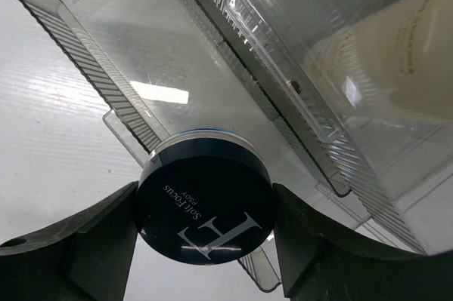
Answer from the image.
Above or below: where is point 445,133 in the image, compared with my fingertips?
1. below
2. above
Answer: 2
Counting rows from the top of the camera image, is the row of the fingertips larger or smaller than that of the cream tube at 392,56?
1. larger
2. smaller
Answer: 1
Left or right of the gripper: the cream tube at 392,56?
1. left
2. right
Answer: 2
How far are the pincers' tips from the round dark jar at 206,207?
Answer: 0.024 m.
